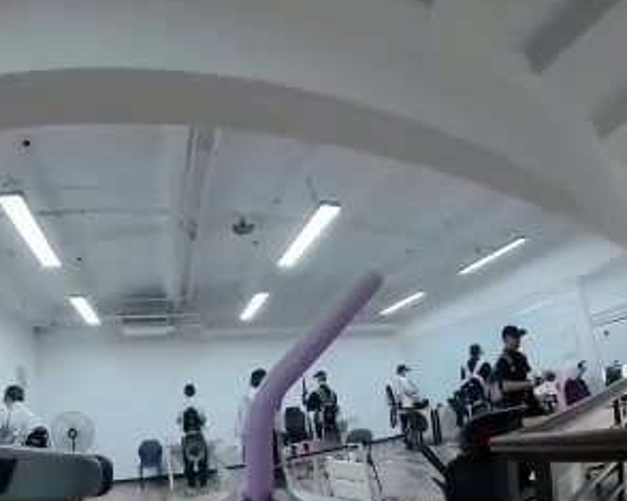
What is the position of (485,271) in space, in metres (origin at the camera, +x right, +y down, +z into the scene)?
(3.192, 0.280, 5.813)

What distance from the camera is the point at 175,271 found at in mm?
4685

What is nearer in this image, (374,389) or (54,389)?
(54,389)

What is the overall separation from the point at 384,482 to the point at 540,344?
3447 millimetres

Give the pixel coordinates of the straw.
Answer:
(263, 499)

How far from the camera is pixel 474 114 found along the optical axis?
155.9 centimetres

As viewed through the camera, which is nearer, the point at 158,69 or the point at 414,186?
the point at 158,69

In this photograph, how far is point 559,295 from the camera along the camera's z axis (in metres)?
4.645

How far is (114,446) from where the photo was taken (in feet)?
13.776

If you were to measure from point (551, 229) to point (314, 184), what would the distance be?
3976 millimetres

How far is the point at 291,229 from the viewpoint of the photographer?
179.60 inches

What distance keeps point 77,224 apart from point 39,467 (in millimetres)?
3996

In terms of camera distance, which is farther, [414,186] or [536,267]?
[536,267]

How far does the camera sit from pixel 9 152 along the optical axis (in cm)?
208.0

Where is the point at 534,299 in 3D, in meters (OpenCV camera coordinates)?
(3.750, 0.642, 5.014)

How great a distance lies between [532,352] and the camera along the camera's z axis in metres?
4.816

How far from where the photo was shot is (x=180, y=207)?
3.415 m

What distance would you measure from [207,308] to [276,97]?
5.353 metres
